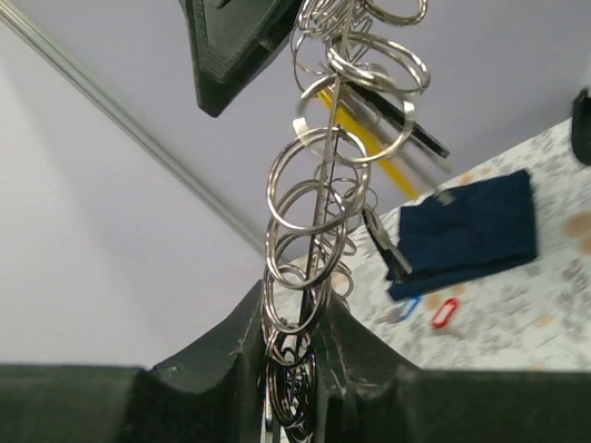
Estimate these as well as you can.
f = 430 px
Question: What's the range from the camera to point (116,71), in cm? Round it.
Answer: Around 91 centimetres.

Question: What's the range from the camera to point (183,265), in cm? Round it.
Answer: Around 93 centimetres.

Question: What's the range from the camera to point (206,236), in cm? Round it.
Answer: Around 101 centimetres.

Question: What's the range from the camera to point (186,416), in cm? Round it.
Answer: Around 4 centimetres.

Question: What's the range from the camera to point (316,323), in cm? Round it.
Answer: Around 10 centimetres.

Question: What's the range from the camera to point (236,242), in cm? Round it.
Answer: Around 107 centimetres.

